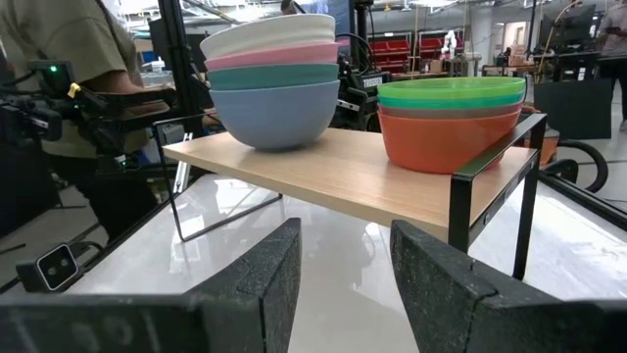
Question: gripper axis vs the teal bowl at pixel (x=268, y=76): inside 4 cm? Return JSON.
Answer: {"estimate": false}

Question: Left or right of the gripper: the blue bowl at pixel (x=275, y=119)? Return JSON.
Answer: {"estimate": "left"}

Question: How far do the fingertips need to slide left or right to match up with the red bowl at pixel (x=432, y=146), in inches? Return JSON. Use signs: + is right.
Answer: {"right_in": 3.2}

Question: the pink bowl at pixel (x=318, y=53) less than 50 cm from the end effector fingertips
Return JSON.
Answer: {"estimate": true}

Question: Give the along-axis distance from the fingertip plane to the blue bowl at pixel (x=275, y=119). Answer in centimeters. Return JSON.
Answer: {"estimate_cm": 25.3}

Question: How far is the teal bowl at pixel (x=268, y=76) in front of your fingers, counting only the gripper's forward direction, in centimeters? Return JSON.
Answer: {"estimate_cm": 24.7}

